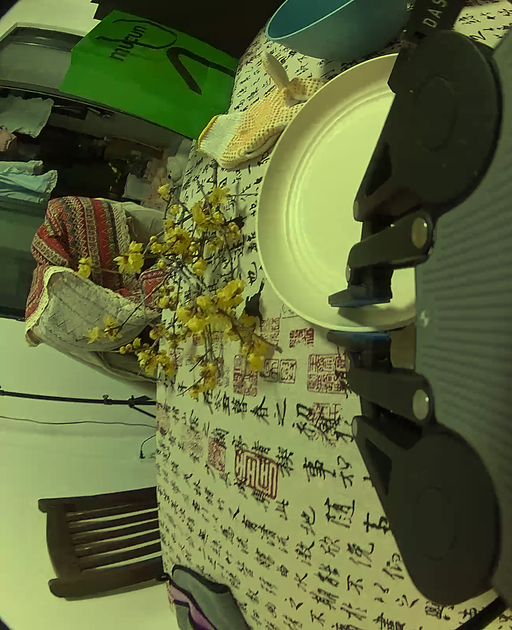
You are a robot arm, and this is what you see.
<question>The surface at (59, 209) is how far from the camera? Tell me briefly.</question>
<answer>I'd estimate 72.8 cm.</answer>
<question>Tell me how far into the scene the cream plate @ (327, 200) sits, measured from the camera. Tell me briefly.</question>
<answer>It's 19.8 cm away.</answer>
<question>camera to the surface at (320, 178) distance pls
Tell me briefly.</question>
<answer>It's about 20.6 cm away.</answer>
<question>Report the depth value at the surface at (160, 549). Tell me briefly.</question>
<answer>The camera is 52.2 cm from the surface at (160, 549).</answer>
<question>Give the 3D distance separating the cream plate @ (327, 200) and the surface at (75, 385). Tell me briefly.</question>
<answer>Around 151.3 cm.</answer>
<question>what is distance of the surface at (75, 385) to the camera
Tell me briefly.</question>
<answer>Estimated at 125.4 cm.</answer>
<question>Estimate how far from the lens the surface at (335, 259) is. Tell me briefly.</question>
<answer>The surface at (335, 259) sits about 18.5 cm away.</answer>
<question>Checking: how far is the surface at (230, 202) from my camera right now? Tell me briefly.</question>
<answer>Somewhere near 32.2 cm.</answer>
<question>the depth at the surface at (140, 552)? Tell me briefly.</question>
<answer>It's about 49.4 cm away.</answer>
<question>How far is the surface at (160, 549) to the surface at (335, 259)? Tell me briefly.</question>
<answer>~75.5 cm</answer>
